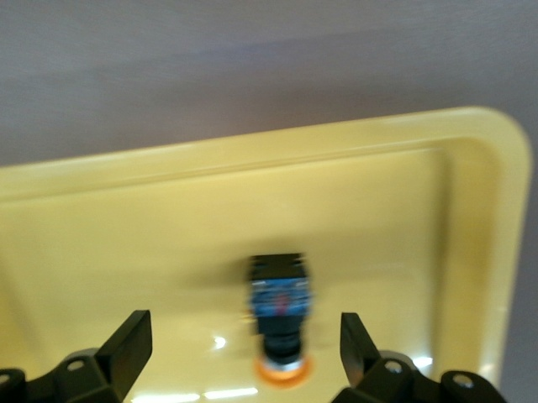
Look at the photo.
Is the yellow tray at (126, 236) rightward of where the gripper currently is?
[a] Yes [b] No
[b] No
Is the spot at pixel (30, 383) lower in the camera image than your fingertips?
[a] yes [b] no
[a] yes
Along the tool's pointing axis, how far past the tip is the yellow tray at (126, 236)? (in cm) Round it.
4 cm
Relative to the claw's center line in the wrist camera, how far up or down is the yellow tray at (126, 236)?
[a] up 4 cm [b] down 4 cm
[a] up 4 cm
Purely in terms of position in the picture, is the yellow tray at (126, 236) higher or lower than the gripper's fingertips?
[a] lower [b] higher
[b] higher
